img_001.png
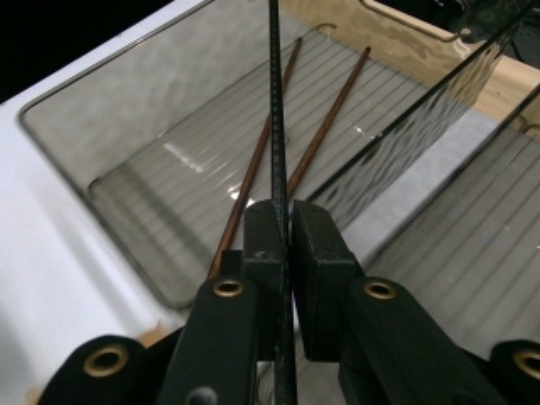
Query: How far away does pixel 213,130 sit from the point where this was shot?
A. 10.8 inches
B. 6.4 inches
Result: A.
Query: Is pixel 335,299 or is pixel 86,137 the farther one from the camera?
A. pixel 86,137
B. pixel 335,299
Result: A.
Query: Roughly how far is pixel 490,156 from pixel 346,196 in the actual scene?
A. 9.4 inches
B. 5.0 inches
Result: B.
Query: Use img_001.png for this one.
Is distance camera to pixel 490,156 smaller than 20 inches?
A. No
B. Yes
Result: B.
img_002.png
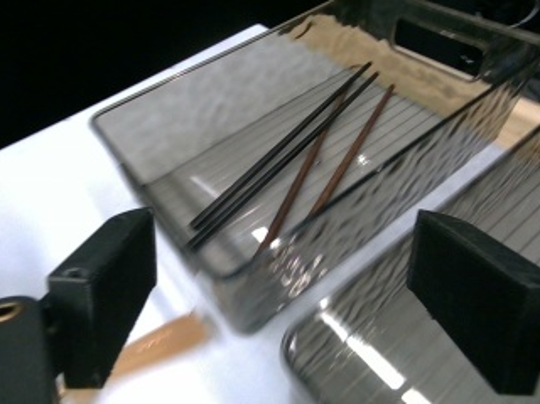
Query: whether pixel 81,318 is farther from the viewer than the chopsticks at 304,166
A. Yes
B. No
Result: B.
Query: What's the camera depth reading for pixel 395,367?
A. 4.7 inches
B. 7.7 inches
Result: B.
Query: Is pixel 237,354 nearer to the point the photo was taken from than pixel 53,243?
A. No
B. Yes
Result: B.
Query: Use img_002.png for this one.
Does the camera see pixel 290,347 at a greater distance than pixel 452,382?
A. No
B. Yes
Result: A.
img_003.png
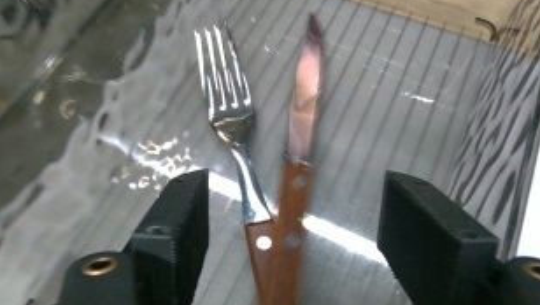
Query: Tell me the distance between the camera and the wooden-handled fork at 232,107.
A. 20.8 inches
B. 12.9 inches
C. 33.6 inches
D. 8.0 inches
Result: D.
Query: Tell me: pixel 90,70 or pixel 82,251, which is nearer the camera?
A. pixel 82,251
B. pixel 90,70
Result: A.
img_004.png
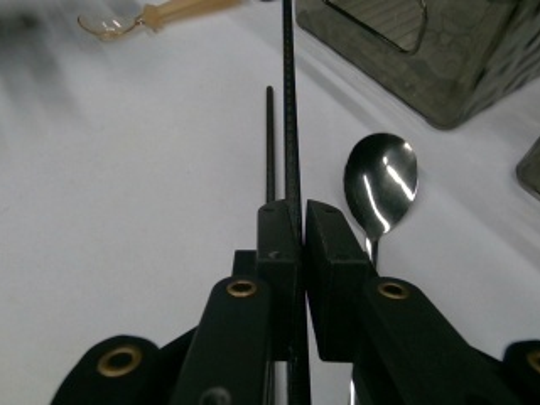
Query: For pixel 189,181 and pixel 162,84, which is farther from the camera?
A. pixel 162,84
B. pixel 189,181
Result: A.
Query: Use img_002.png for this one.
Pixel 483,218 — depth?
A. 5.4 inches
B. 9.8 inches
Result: B.
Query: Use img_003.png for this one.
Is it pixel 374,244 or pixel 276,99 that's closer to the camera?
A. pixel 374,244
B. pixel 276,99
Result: A.
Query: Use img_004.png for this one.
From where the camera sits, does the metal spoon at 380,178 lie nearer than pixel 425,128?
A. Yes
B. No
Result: A.
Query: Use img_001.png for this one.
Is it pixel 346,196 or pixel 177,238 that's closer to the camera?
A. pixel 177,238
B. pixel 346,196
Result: B.
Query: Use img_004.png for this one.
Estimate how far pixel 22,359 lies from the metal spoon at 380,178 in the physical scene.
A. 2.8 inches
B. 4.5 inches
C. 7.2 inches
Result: C.
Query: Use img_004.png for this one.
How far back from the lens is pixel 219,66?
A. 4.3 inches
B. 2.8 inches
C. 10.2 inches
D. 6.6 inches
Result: C.
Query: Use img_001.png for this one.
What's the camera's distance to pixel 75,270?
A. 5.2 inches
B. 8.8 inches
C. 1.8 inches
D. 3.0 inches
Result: B.
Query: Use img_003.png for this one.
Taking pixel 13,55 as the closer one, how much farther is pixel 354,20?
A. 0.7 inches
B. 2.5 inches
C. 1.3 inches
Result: C.
